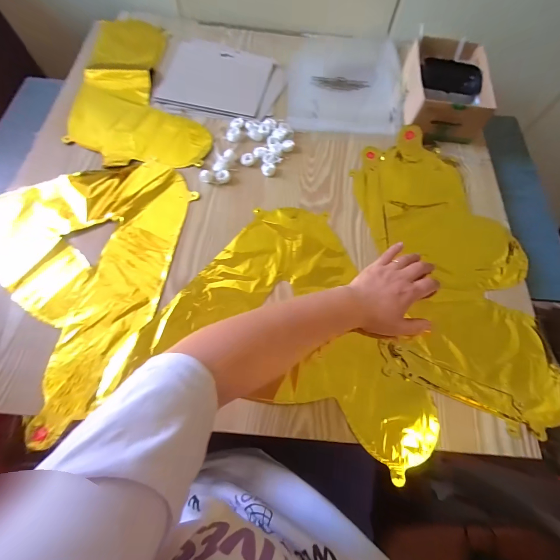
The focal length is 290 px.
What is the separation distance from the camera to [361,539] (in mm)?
308

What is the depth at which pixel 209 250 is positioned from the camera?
43.2 centimetres

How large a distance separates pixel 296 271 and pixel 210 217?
16.3 cm

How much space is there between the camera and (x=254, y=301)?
399 mm

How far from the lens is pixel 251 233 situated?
0.44m

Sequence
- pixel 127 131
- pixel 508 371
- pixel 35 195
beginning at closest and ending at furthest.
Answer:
pixel 508 371
pixel 35 195
pixel 127 131

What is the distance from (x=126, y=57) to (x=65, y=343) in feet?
1.95

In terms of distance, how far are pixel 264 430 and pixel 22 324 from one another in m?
0.34

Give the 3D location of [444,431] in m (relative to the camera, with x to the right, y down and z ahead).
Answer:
(0.198, 0.181, 0.344)

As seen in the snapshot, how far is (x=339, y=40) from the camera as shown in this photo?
2.042ft

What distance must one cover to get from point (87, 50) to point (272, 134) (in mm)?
453

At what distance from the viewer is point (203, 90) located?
1.878 feet

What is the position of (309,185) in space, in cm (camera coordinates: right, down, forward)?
(5.0, -16.0, 48.7)

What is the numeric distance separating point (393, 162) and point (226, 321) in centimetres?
41.9

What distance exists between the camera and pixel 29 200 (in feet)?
1.48

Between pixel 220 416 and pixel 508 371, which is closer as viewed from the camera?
pixel 220 416

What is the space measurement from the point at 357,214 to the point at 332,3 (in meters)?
0.48

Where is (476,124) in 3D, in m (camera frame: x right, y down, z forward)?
(0.324, -0.258, 0.475)

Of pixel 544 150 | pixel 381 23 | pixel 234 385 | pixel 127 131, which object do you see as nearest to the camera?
pixel 234 385

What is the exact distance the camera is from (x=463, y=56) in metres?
0.55

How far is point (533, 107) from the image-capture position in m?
0.77

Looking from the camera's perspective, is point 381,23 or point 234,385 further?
point 381,23

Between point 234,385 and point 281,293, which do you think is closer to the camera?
point 234,385
